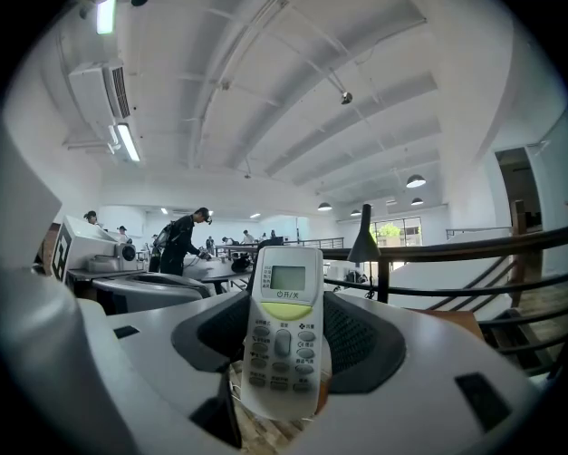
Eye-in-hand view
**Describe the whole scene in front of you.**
I'm looking through a wide fisheye view at a large, bright room with white walls and a high white ceiling with beams and hanging lamps. A white remote control with a small screen is upright between my dark gripper fingers. Behind it, a person in dark clothes leans over a table on the left, more people are further back, and dark railings run along the right.

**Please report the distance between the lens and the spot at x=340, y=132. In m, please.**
2.92

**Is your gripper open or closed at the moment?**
Closed on a remote control

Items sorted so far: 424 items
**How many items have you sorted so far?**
424 items

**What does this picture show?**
It shows a white remote control held up close to the camera in a large white room where people are working at tables.

